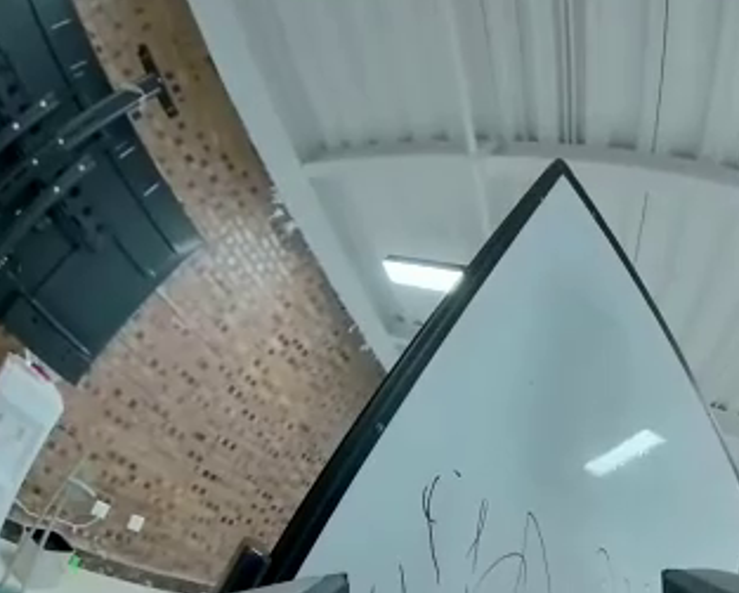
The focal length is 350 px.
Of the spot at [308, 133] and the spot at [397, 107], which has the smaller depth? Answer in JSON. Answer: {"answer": "spot at [397, 107]"}
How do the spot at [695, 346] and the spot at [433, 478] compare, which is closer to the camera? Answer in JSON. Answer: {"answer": "spot at [433, 478]"}
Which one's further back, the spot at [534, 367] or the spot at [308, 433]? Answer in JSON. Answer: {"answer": "spot at [308, 433]"}
